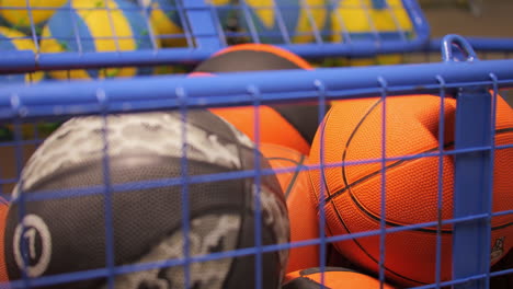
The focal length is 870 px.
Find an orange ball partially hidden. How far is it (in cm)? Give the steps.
Pixel: (296, 203)
Endpoints: (282, 146), (309, 266)
Apparent size = √((309 - 282)² + (266 - 146)²) = 123 px
True size ≈ 14.2 cm
Depth = focal length · true size / apparent size = 870 · 14.2 / 123 = 100.4 cm
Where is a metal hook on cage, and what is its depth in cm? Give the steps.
Pixel: (460, 51)
Endpoints: (442, 43), (478, 58)
Apparent size = √((478 - 442)² + (58 - 43)²) = 39 px
True size ≈ 4.2 cm
Depth = focal length · true size / apparent size = 870 · 4.2 / 39 = 93.7 cm
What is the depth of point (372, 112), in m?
0.935
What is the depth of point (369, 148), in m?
0.908
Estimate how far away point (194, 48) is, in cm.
140.5
